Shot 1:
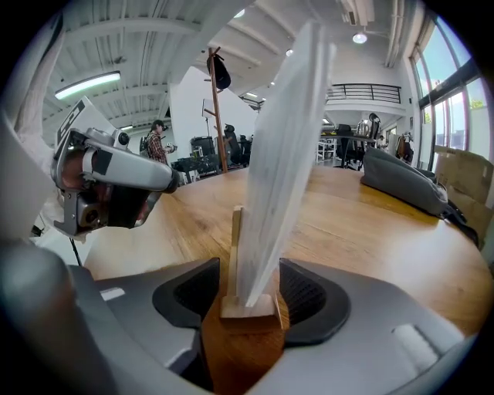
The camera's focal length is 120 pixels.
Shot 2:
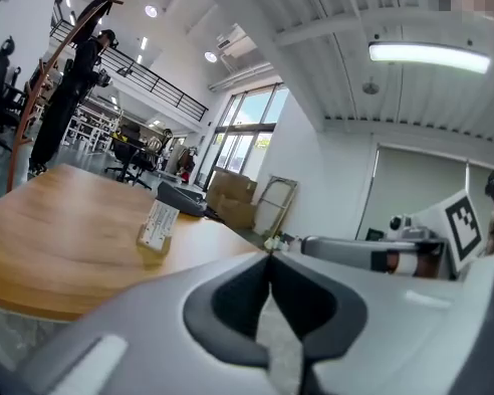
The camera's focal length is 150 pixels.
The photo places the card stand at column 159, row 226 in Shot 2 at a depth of 0.451 meters.
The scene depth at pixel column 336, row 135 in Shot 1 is 1.142 meters.
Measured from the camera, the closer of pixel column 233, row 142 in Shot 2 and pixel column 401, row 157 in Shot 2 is pixel column 401, row 157 in Shot 2.
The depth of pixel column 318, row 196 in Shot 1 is 0.264 meters.
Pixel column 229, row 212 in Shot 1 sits 0.239 meters from the camera.
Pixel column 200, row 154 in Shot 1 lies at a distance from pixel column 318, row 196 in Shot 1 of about 1.966 meters.
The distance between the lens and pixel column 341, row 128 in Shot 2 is 2.352 meters.
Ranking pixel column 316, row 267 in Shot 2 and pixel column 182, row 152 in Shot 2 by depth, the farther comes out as pixel column 182, row 152 in Shot 2.
